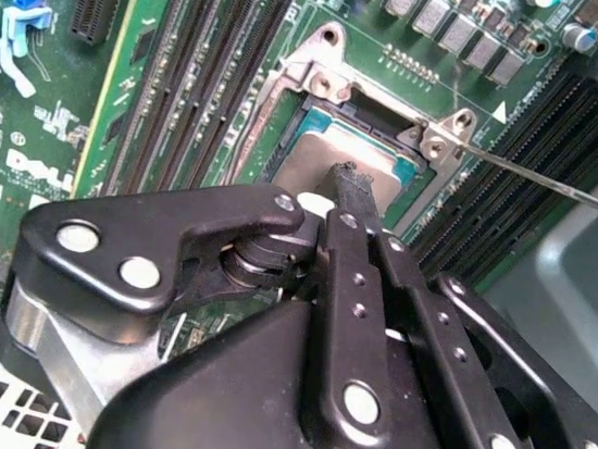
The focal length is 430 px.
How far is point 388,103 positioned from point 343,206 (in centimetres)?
4.1

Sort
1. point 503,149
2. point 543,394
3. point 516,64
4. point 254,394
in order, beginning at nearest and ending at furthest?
point 254,394 → point 543,394 → point 516,64 → point 503,149

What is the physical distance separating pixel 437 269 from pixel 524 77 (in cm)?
8.4

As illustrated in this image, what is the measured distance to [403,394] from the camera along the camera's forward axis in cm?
7.7

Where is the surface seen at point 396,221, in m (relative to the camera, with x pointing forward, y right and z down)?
(0.175, 0.040, -0.001)

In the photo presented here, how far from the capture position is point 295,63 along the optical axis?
0.462 ft

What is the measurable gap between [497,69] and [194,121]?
0.103 metres

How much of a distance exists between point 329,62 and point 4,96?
114mm

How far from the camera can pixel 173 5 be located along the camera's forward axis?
131mm

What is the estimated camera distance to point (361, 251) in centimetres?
10.6

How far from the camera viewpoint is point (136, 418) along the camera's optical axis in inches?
2.03

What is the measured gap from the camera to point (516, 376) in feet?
0.326

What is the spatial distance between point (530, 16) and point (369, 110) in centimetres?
5.8

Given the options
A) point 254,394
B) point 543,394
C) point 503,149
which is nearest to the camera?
point 254,394

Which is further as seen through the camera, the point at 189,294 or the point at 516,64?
the point at 516,64

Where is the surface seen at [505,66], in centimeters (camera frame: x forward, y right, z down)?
(13.4, 6.6, -5.0)

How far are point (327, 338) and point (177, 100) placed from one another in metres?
0.108

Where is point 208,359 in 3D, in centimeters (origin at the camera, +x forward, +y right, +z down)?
(6.4, -1.3, 2.0)

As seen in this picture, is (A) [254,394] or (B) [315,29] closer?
(A) [254,394]

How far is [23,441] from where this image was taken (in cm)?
23.4

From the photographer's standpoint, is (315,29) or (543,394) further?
(315,29)

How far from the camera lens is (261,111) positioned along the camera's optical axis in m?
0.151

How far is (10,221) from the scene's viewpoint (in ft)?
0.595
